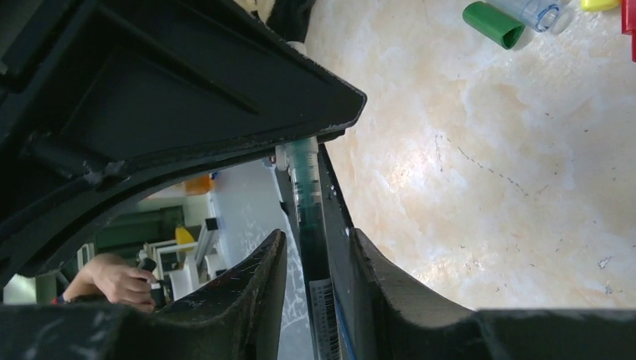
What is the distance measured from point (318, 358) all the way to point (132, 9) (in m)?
0.120

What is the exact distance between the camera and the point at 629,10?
0.123 metres

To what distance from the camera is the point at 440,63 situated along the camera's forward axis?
0.709 ft

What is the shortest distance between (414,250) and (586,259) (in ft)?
0.373

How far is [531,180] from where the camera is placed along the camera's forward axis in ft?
0.566

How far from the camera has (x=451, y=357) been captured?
0.040 m

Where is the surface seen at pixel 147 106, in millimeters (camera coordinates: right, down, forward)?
(-49, -21, 105)

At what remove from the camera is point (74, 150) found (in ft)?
0.307

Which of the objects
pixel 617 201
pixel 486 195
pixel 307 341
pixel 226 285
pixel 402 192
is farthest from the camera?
pixel 307 341

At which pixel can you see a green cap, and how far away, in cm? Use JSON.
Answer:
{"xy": [488, 23], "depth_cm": 17.3}

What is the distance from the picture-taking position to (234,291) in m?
0.085

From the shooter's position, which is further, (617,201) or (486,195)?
(486,195)

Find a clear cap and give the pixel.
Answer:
(529, 2)

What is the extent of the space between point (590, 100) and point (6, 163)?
19.9cm

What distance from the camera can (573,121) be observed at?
0.502ft

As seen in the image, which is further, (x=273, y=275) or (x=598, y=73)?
(x=598, y=73)

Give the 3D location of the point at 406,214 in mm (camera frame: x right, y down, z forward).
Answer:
(64, 25, 258)

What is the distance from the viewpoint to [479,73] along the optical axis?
7.58 inches

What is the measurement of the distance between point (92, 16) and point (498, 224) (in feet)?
0.637
